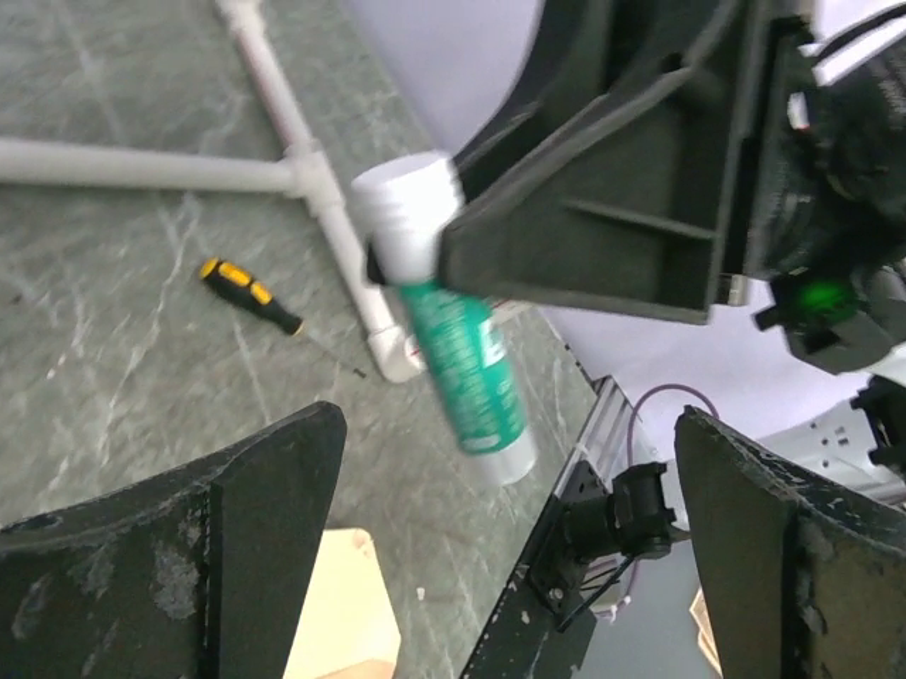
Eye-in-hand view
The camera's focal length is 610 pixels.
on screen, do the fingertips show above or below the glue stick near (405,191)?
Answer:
Below.
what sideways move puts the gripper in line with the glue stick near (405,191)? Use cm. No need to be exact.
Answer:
Left 2 centimeters.
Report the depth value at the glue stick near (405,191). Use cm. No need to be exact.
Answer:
11 centimeters.
